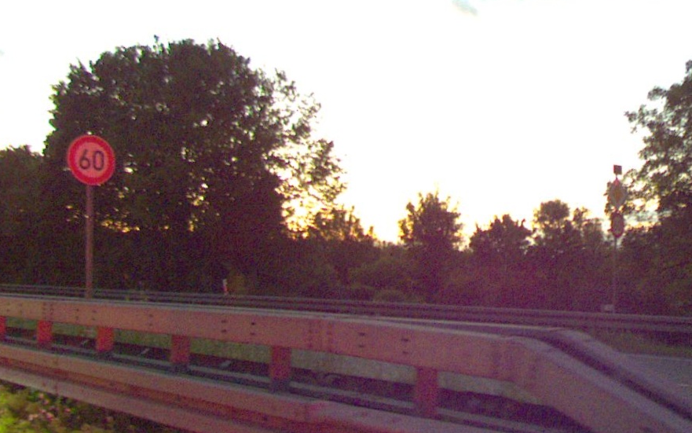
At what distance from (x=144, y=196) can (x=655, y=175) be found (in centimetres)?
2132

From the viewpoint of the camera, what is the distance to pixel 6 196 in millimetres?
53338

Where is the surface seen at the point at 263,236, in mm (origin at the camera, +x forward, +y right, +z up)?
(36532, -3558, -916)

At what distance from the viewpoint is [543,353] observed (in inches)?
633

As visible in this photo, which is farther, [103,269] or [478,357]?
[103,269]

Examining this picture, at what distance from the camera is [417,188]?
4160 centimetres

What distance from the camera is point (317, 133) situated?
3808cm

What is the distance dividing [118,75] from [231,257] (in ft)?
40.6

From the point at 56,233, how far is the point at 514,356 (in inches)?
1407

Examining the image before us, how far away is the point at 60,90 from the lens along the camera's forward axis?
4124cm

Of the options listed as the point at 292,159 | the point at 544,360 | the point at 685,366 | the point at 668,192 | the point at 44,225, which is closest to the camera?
the point at 685,366

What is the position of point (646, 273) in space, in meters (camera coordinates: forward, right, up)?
(32.97, 13.27, -2.41)

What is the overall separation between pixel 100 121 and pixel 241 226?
940cm

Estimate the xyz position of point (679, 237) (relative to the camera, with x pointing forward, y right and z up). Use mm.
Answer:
(28945, 13025, -774)

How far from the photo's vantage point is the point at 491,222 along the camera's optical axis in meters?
76.1

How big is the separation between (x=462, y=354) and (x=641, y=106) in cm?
2193

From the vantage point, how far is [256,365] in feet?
30.1

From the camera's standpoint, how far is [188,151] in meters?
33.1

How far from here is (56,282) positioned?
4815cm

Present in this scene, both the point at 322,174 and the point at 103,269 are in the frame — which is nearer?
the point at 322,174

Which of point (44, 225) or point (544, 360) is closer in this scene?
point (544, 360)

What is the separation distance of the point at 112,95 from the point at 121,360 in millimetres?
35601

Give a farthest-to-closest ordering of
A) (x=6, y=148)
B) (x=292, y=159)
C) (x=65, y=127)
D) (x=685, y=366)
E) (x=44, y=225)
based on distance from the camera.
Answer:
(x=6, y=148) > (x=44, y=225) > (x=65, y=127) > (x=292, y=159) > (x=685, y=366)
